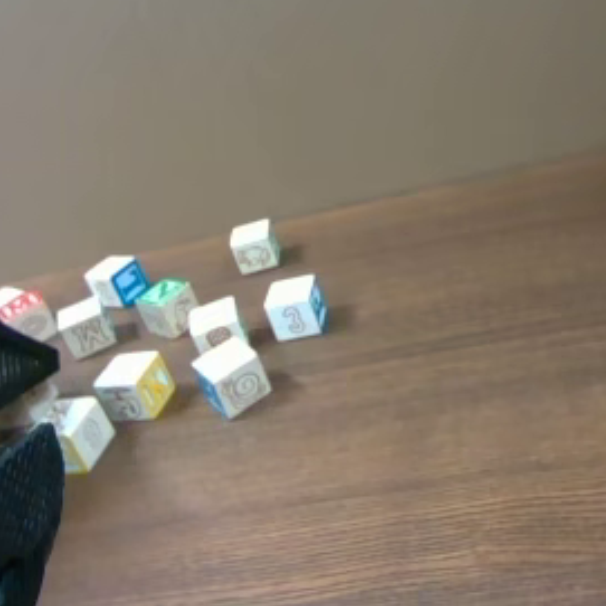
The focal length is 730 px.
Treating the picture as a map oriented with south at the top, which is further south: the yellow-sided cube at x=137, y=383 or the ball cube at x=251, y=238?
A) the yellow-sided cube
B) the ball cube
=> B
Sorting by position in the frame with the highest in the image listed first, which of the yellow-sided cube at x=137, y=383 or the ball cube at x=251, y=238 comes first?
A) the ball cube
B) the yellow-sided cube
=> A
For a person facing the camera, which one is on their left, the yellow-sided cube at x=137, y=383 or the ball cube at x=251, y=238?
A) the ball cube
B) the yellow-sided cube
=> A
When shrinking the frame from the right edge only, which survives the crop longest, the ball cube at x=251, y=238 or the yellow-sided cube at x=137, y=383?
A) the ball cube
B) the yellow-sided cube
=> B
